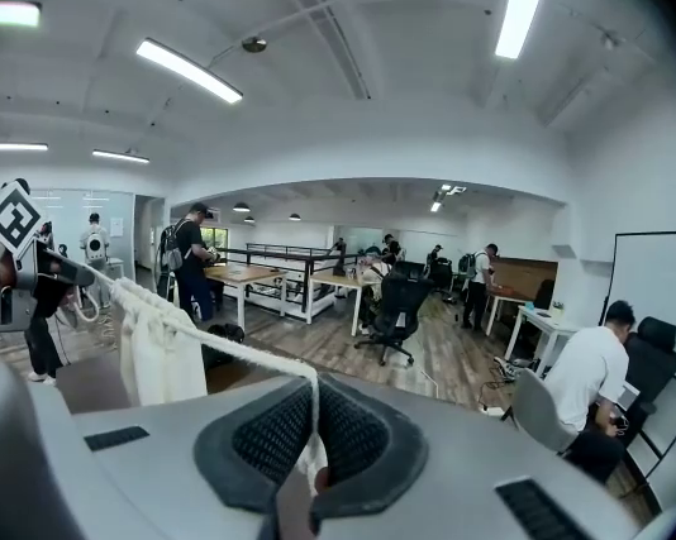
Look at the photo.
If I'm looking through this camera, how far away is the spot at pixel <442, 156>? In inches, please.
80.1
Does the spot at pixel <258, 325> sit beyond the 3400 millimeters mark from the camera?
No
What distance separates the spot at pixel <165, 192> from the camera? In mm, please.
3738
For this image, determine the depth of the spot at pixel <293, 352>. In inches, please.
78.1
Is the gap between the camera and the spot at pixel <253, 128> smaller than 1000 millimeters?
No
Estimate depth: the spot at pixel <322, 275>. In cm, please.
285.1
